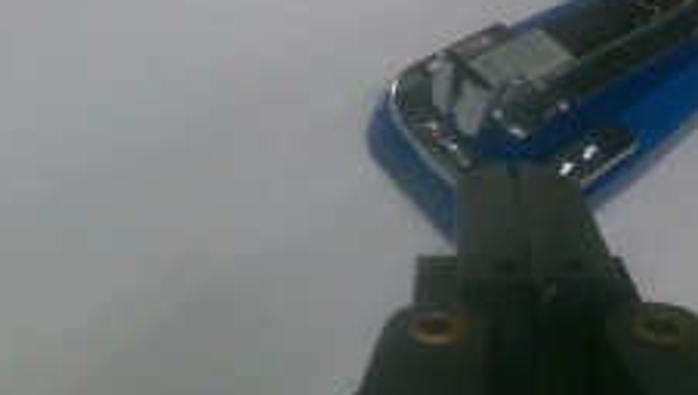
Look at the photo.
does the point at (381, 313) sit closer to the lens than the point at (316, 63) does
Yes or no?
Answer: yes
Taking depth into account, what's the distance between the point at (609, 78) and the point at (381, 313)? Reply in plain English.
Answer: approx 8.1 cm
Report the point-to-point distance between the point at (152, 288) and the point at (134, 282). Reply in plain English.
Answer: Close to 0.5 cm.
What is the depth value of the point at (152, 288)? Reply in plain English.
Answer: Looks like 15.8 cm.
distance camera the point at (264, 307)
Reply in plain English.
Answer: I'd estimate 15.5 cm.
